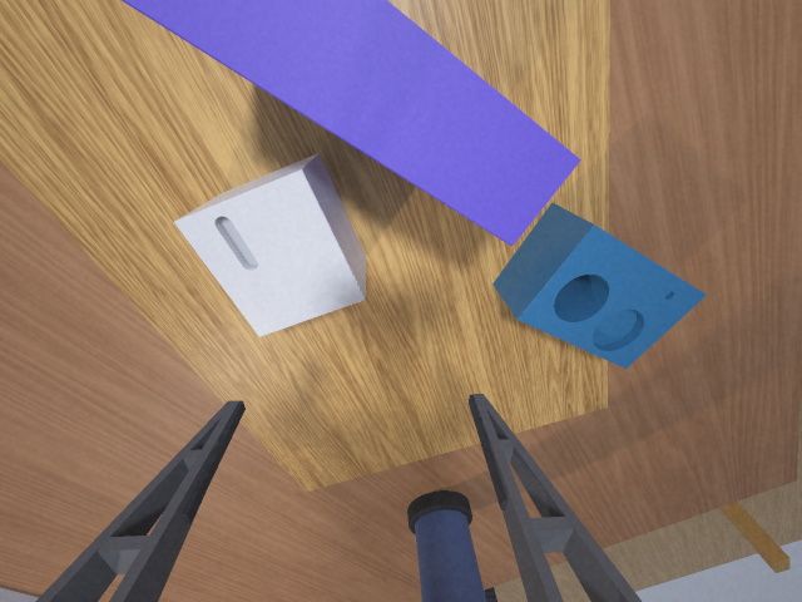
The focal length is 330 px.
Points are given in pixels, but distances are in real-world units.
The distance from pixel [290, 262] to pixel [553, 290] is 17.5 centimeters.
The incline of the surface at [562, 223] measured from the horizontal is 90°.
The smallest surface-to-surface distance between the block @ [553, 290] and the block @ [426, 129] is 8.2 centimeters.
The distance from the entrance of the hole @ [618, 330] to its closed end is 0.8 centimeters.
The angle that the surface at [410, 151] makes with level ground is 0°.
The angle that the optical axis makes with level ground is 59°.
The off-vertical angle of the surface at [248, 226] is 90°.
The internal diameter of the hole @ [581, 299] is 3.9 centimeters.
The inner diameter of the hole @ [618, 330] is 3.9 centimeters.
